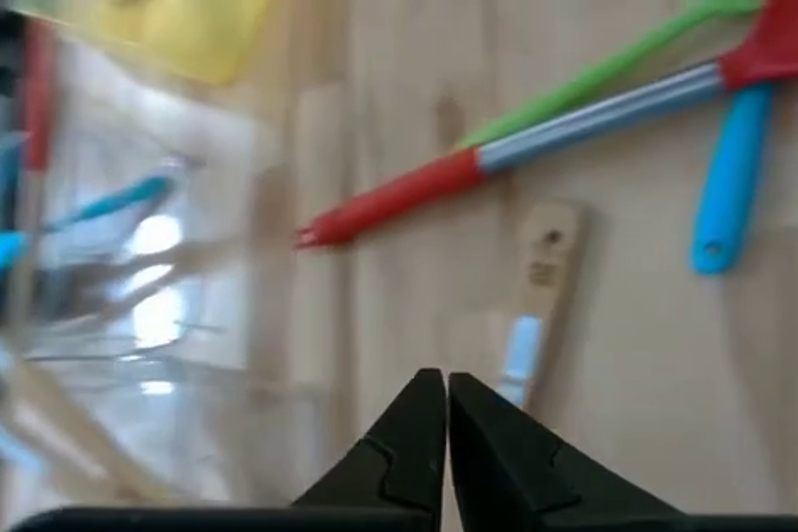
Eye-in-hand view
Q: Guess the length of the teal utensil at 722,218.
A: 8.2 cm.
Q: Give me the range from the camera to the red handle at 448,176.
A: 28.5 cm.
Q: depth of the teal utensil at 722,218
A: 22.4 cm.
